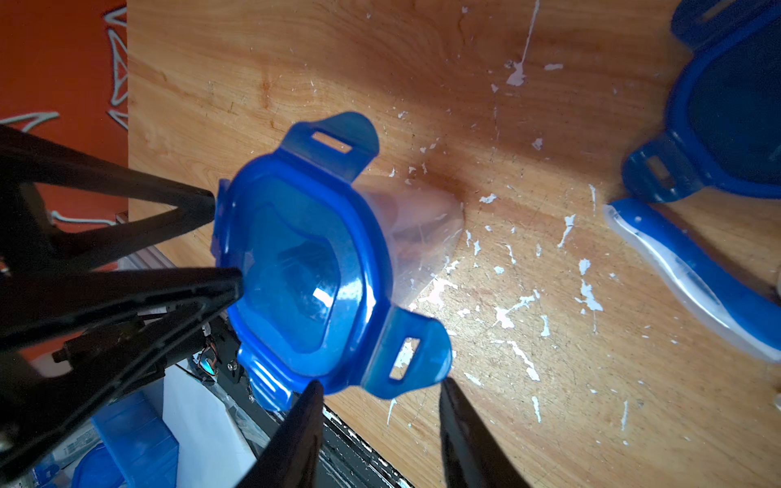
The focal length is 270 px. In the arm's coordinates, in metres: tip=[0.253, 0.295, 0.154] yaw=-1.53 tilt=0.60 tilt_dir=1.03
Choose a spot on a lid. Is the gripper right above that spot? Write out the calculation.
Lid: at (318, 322)
Going straight down, the gripper lands at: (472, 282)
Gap right in the picture: about -0.027 m
Gap up in the picture: about 0.018 m (as if seen from straight overhead; perspective puts the point's pixel below the landing spot)
Picture right, in the arm's axes = (cos(yaw), sin(yaw)) = (cos(-1.53), sin(-1.53)) = (0.041, -0.999)
Picture up, in the arm's axes = (-sin(yaw), cos(yaw)) = (0.999, 0.041)
Move = gap right * picture right + gap up * picture up = -0.027 * (0.041, -0.999) + 0.018 * (0.999, 0.041) = (0.017, 0.028) m
Goal = tip + move = (0.253, 0.295) + (0.017, 0.028) = (0.270, 0.323) m
Length of the move = sqrt(0.017^2 + 0.028^2) = 0.033 m
Lined up (within 0.02 m)? 0.033 >= 0.02, so no
